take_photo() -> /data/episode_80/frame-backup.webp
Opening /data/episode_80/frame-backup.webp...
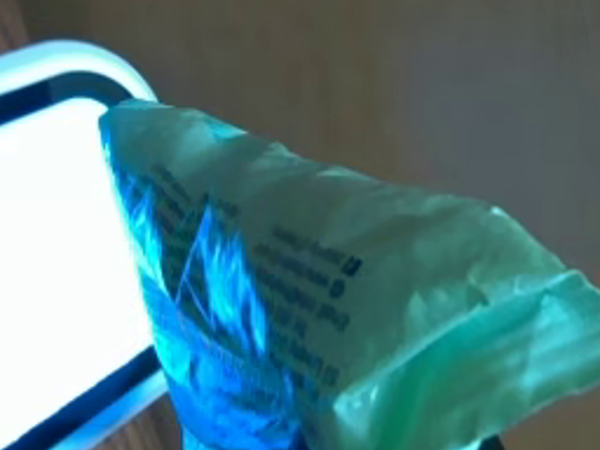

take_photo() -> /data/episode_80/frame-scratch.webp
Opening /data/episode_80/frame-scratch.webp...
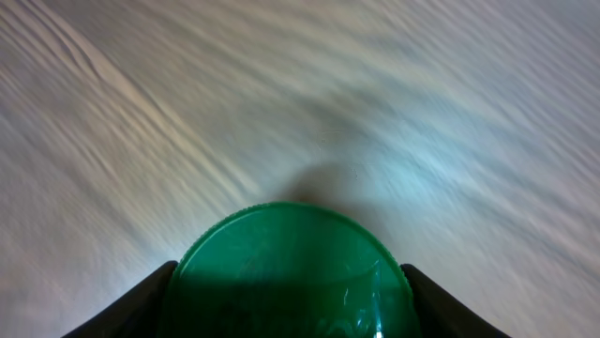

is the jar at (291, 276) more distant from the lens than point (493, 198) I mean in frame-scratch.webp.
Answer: no
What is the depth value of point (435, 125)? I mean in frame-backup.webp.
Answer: 0.229m from the camera.
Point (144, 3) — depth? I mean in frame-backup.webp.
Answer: Approximately 0.271m.
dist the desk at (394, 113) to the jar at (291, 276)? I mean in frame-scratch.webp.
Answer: Just about 0.125m.
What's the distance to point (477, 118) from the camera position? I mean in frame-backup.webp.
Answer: I'd say 0.221m.
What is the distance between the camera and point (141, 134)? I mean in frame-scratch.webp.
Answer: 0.192m.
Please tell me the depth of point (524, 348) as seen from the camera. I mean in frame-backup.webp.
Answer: Estimated at 0.075m.
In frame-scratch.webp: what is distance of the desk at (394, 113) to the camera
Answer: The desk at (394, 113) sits about 0.171m away.
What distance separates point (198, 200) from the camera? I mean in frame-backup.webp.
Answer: Depth: 0.105m.
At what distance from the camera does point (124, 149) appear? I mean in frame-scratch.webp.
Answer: Estimated at 0.193m.
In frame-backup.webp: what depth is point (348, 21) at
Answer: 0.234m.
